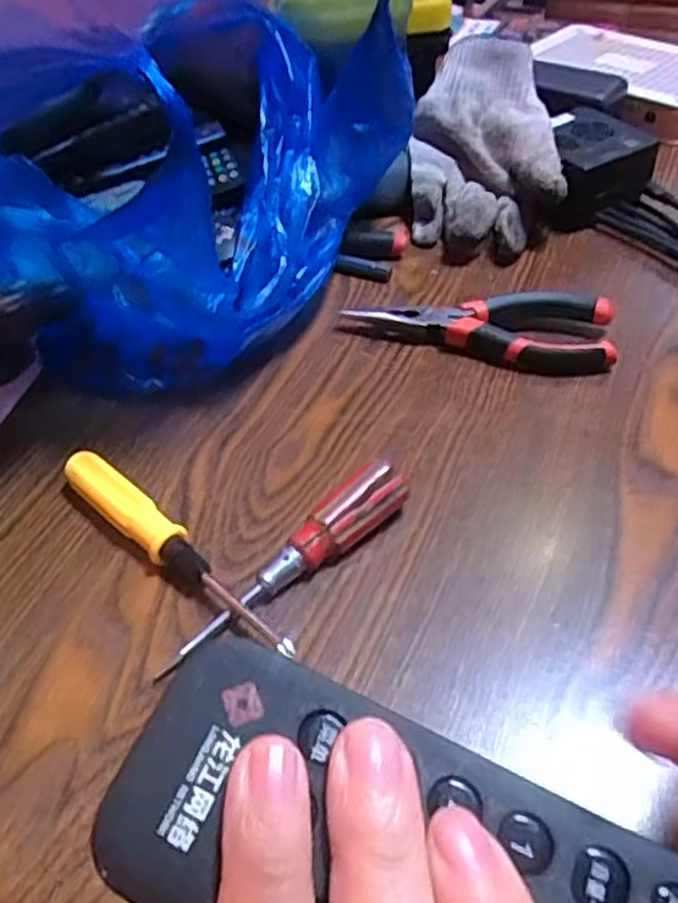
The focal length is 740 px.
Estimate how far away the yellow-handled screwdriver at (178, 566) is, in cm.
34.8
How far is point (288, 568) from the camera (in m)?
0.326
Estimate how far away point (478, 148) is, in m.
0.484
